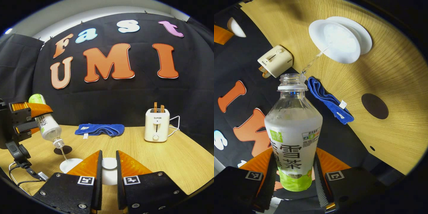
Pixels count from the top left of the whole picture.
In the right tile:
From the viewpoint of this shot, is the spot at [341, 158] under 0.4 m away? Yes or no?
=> No.
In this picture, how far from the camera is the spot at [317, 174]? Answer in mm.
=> 77 mm.
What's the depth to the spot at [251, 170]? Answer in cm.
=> 5.7 cm.
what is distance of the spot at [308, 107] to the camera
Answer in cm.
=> 9.0 cm.
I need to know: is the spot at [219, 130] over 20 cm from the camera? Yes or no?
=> Yes.
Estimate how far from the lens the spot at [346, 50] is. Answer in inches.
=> 3.2 in.
